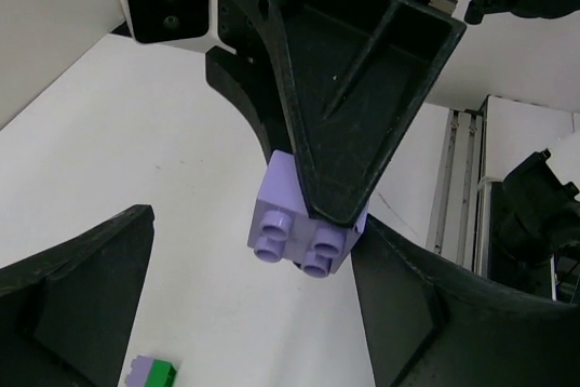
**Question:** Would a stick that only spans the distance from the camera to the lavender lego seen at 283,232 be long enough to touch the small green brick seen at 161,378 from the camera?
**Answer:** no

**Question:** To decrease the gap between the small green brick seen at 161,378 and the lavender lego seen at 283,232 by moving only the small green brick seen at 161,378, do I sweep it left or right in the image?
**Answer:** right

**Question:** Pushing the lavender lego seen at 283,232 away from the small green brick seen at 161,378: left or right, camera view?
**Answer:** right

**Question:** If the camera fired its flash, would the lavender lego seen at 283,232 catch more of that light than the small green brick seen at 161,378?
**Answer:** yes

